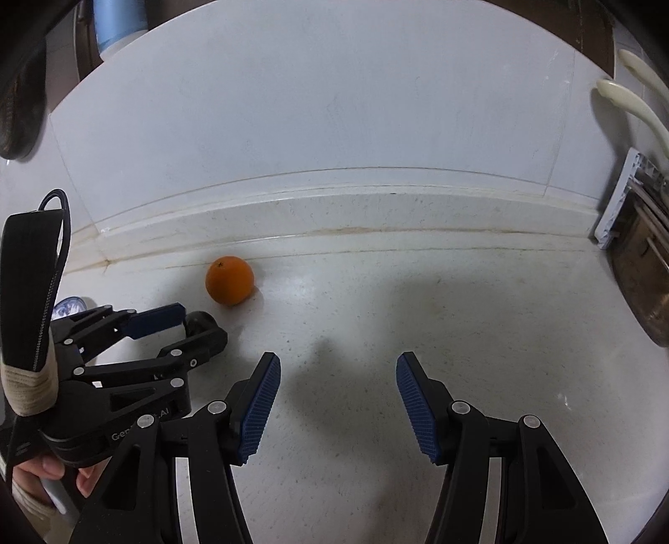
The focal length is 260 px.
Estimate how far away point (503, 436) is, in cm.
6.1
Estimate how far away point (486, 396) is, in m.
0.142
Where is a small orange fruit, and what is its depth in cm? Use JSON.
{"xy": [228, 282], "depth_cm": 18.4}
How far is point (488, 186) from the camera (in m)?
0.220
